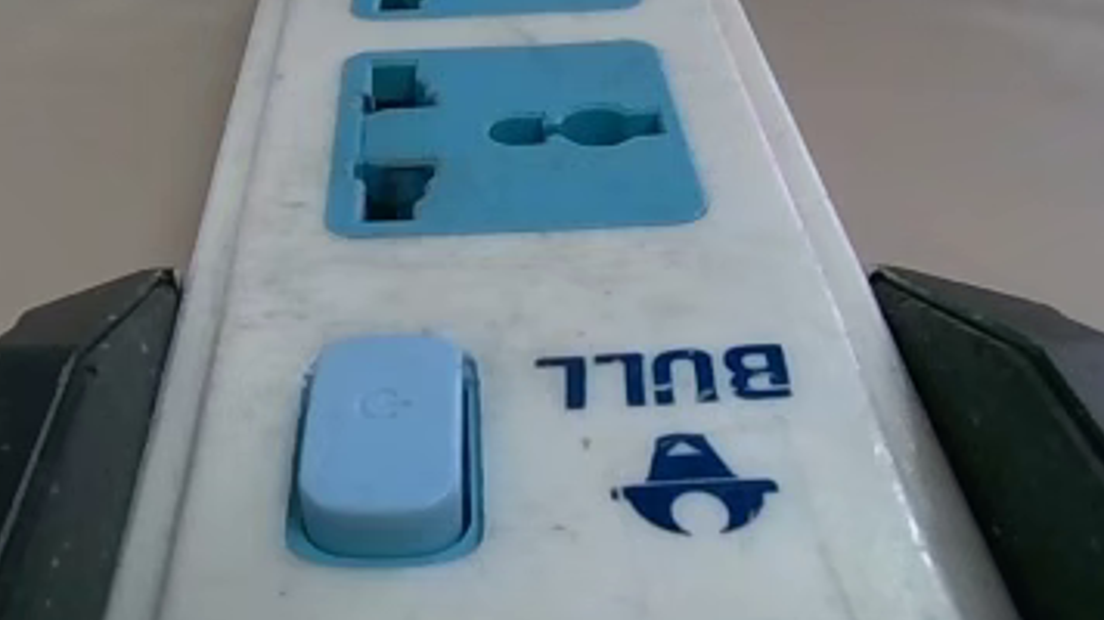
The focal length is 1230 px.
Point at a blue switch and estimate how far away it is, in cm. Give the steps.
Location: (386, 475)
Edge pixels: (299, 449), (476, 449)
Apparent size = 476 - 299 = 177 px
Real size ≈ 1.1 cm
Depth = focal length · real size / apparent size = 1230 · 1.1 / 177 = 7.6 cm
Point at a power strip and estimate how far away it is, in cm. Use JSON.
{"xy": [559, 590], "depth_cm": 7.2}
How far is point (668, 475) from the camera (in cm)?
7.8
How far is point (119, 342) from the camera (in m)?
0.084
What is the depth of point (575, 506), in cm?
7.7
